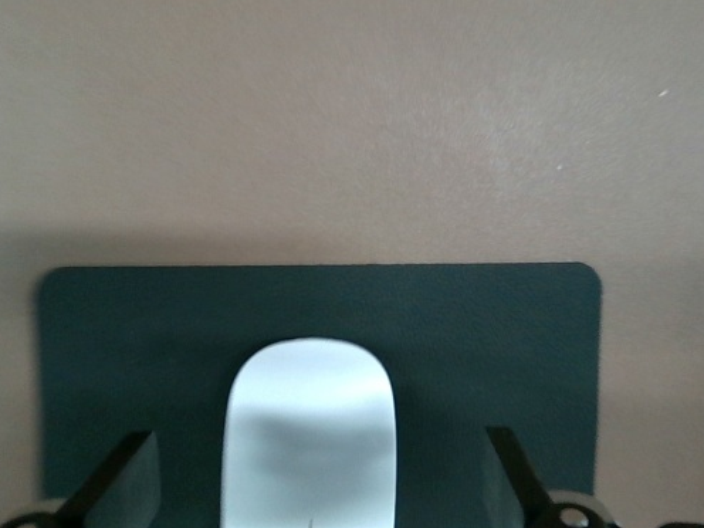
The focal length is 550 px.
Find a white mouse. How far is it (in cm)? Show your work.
Location: (311, 439)
Edge pixels: (224, 452), (395, 452)
Span in pixels = 395 - 224 = 171 px
Actual span ~ 5.9 cm
Distance = focal length * actual span / span in pixels = 550 * 5.9 / 171 = 19.0 cm
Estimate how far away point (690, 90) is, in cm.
20.3
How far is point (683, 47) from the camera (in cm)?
20.1
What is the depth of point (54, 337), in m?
0.190
